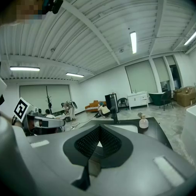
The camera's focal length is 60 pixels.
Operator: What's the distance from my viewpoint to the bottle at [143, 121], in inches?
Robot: Somewhere near 13.4 inches.
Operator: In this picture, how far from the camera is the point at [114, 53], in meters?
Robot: Approximately 2.151 meters.
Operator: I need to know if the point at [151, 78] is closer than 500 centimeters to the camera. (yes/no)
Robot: Yes.
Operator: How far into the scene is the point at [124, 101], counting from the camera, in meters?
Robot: Somewhere near 3.058 meters.
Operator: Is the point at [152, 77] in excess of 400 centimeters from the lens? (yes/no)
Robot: No.
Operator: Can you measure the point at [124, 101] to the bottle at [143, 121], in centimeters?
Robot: They're about 296.2 centimeters apart.
